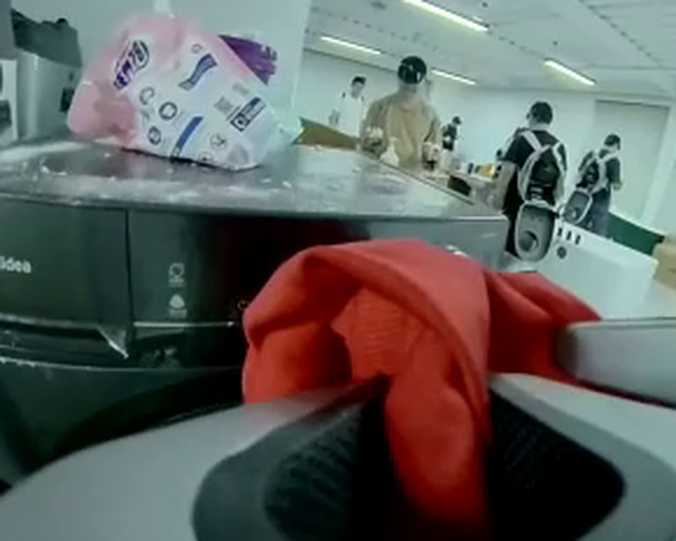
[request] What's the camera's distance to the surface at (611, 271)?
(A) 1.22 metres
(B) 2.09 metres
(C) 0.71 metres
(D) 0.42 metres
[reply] (B) 2.09 metres
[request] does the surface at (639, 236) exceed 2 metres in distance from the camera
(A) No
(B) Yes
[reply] (B) Yes
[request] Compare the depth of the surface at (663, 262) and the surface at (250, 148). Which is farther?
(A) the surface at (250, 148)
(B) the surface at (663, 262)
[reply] (B) the surface at (663, 262)
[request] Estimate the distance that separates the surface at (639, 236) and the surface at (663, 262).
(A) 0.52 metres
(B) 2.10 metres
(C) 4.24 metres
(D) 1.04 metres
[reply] (A) 0.52 metres
